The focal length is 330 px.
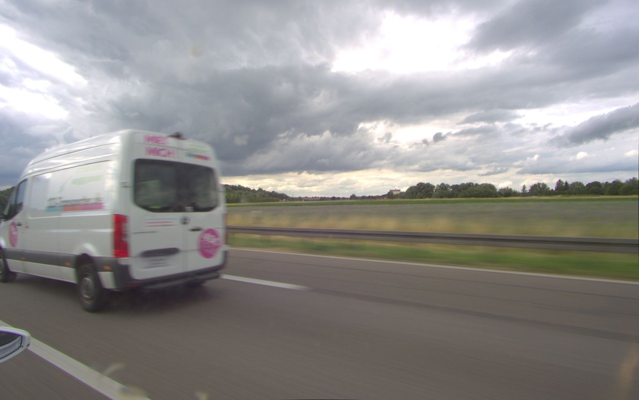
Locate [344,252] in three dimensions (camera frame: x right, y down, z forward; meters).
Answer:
(0.77, 1.41, 10.26)

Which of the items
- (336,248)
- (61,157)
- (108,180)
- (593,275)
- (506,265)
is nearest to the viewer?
(108,180)

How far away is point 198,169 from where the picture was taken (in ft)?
20.7

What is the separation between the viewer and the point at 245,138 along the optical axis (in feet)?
17.3

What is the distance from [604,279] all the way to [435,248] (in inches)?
211

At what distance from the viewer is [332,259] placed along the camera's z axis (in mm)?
9357

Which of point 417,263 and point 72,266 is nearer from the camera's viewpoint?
point 72,266

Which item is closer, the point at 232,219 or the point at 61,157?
the point at 232,219

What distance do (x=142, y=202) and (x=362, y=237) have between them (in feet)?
23.5

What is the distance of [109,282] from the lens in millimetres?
4516

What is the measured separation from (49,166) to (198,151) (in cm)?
362

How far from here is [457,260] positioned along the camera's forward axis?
8.75 meters

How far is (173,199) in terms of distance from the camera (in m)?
4.01

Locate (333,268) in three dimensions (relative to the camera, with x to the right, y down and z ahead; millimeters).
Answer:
(340, 1480, 8142)

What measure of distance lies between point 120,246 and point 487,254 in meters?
9.37

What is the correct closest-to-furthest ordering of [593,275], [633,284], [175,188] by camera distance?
1. [175,188]
2. [633,284]
3. [593,275]

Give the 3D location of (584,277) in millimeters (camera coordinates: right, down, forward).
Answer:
(5593, 1452, 6900)

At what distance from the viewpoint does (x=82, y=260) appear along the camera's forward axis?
4.91m

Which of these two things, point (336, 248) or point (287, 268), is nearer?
point (287, 268)

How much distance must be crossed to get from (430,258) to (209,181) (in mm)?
6179

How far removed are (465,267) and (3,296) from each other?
950 cm

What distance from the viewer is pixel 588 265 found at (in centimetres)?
751

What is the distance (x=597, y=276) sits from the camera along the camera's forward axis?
6892 mm
